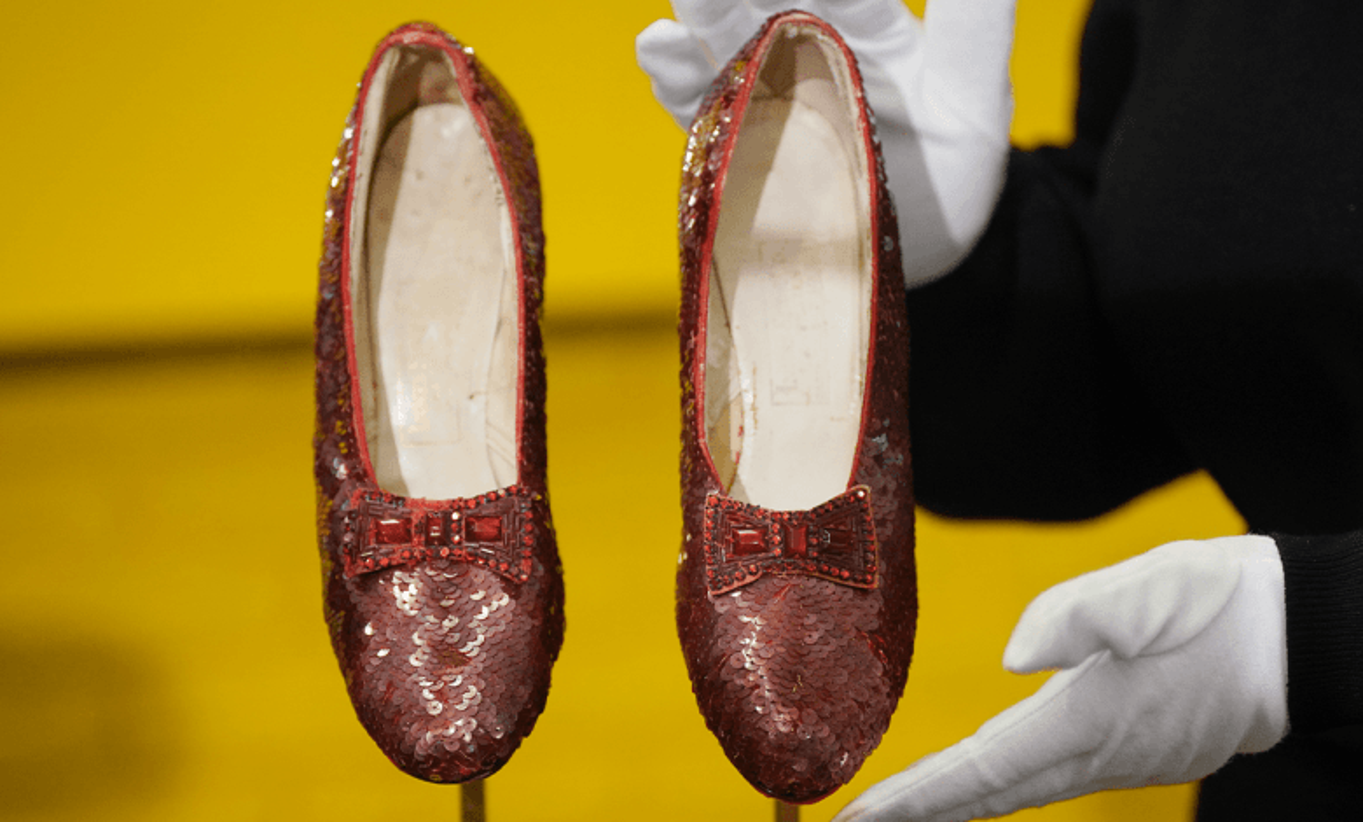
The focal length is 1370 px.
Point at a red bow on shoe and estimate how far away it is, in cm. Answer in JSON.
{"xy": [439, 530], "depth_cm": 40.6}
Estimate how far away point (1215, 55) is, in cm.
45.3
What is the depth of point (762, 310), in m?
0.466
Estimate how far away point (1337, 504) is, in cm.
44.9
